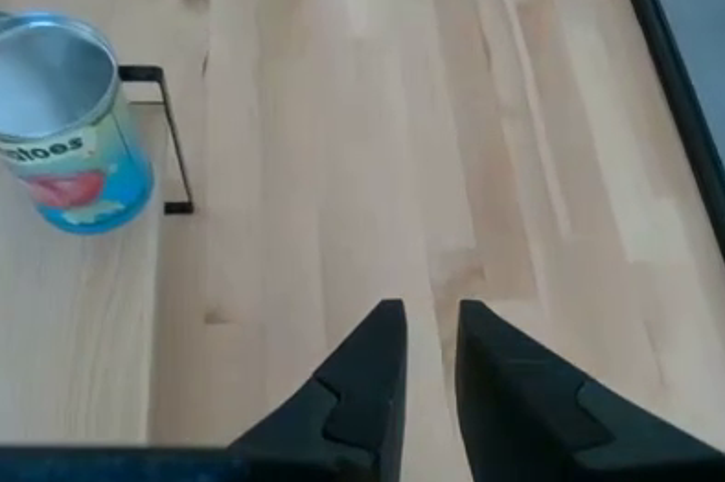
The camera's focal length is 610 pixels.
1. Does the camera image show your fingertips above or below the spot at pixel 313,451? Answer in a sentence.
In the camera image, the fingertips are above the spot at pixel 313,451.
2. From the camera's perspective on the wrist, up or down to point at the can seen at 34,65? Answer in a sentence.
Camera frame says up.
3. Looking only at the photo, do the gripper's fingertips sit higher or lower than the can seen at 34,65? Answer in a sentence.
The gripper's fingertips are lower in the photo.
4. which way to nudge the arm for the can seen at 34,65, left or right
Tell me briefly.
Hmm, left.
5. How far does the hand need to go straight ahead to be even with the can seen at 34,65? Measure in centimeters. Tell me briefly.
Close to 18.3 centimetres.
